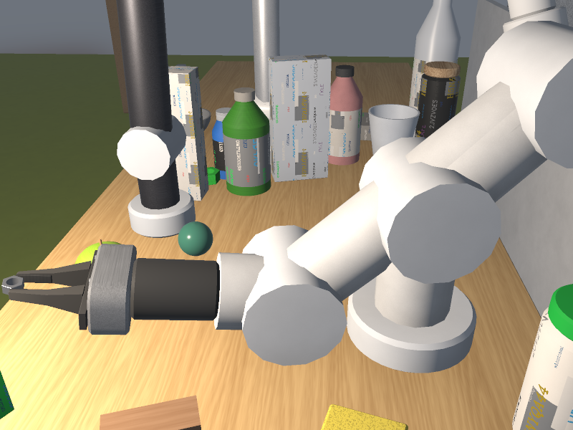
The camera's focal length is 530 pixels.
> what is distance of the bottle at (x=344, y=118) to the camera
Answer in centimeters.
86.7 centimetres
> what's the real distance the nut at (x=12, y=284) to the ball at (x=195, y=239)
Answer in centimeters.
21.5 centimetres
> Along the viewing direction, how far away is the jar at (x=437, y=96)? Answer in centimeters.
88.4 centimetres
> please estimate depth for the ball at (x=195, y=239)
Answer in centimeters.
63.5 centimetres
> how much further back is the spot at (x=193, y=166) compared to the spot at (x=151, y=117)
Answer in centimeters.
12.9 centimetres
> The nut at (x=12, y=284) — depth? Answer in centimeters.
46.9 centimetres
